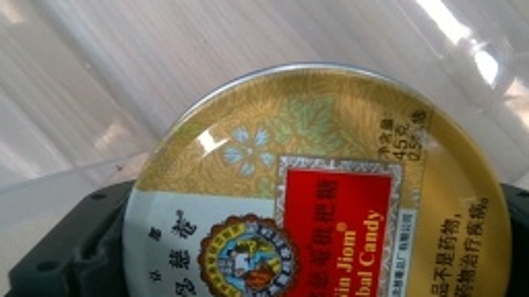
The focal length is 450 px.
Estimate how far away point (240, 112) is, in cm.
6.5
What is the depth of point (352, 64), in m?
0.144
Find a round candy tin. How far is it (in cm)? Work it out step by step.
Pixel: (317, 227)
Edge pixels: (125, 242), (509, 242)
Apparent size = 509 - 125 = 384 px
Real size ≈ 5.9 cm
Distance from the camera = focal length × real size / apparent size = 450 × 5.9 / 384 = 6.9 cm
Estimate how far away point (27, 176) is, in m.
0.150
